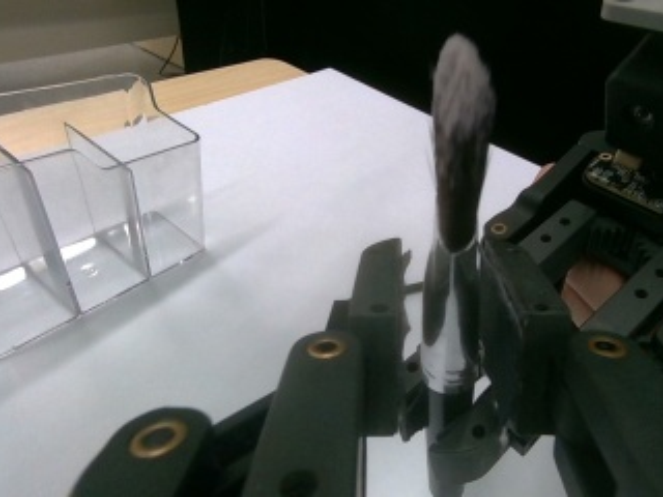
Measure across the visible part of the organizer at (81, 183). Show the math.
True size ≈ 12.6 cm
Opposite edges: (80, 81), (80, 315)
Size in pixels = 315 − 81 = 234 px
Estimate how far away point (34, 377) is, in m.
0.216
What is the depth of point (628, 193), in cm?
14.4
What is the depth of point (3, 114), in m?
0.215
